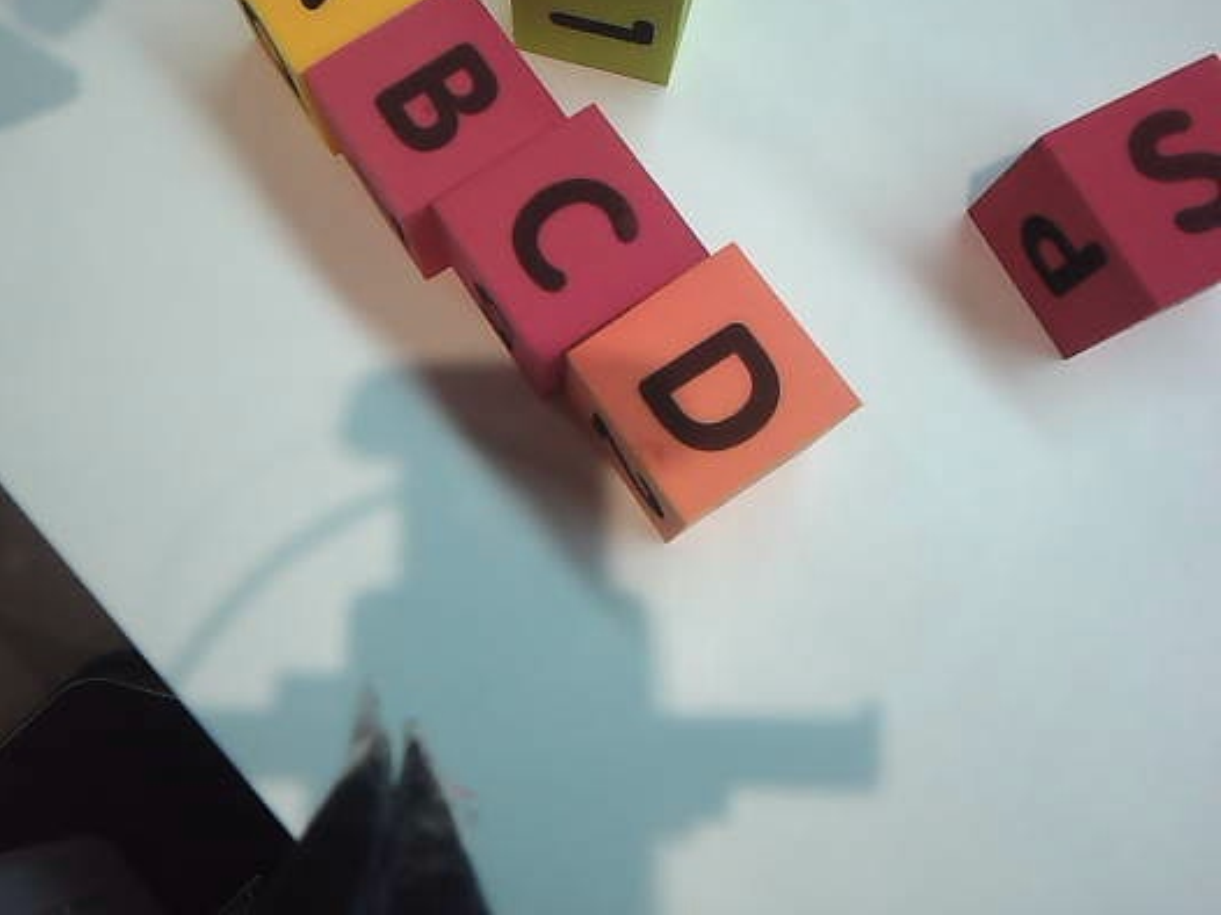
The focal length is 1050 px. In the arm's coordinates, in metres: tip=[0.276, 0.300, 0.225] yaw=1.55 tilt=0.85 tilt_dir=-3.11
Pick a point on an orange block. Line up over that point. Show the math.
Orange block: at (702, 391)
Where the gripper would land: (501, 709)
Gap right in the picture ≈ 0.049 m
Gap up in the picture ≈ 0.073 m
Picture right, in the arm's axes = (cos(yaw), sin(yaw)) = (cos(1.55), sin(1.55)) = (0.021, 1.000)
Picture up, in the arm's axes = (-sin(yaw), cos(yaw)) = (-1.000, 0.021)
Move = gap right × picture right + gap up × picture up = 0.049 × (0.021, 1.000) + 0.073 × (-1.000, 0.021) = (-0.072, 0.051) m
New position = tip + move = (0.276, 0.300) + (-0.072, 0.051) = (0.204, 0.351) m
Distance to move = √((-0.072)² + 0.051²) = 0.088 m
Lined up before the move (within 0.02 m)? 0.088 ≥ 0.02, so no
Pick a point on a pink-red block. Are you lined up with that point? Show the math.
Pink-red block: at (1099, 224)
Where the gripper would land: (501, 709)
Gap right in the picture ≈ 0.144 m
Gap up in the picture ≈ 0.115 m
Picture right, in the arm's axes = (cos(yaw), sin(yaw)) = (cos(1.55), sin(1.55)) = (0.021, 1.000)
Picture up, in the arm's axes = (-sin(yaw), cos(yaw)) = (-1.000, 0.021)
Move = gap right × picture right + gap up × picture up = 0.144 × (0.021, 1.000) + 0.115 × (-1.000, 0.021) = (-0.112, 0.146) m
New position = tip + move = (0.276, 0.300) + (-0.112, 0.146) = (0.164, 0.446) m
Distance to move = √((-0.112)² + 0.146²) = 0.184 m
Lined up (within 0.02 m)? 0.184 ≥ 0.02, so no
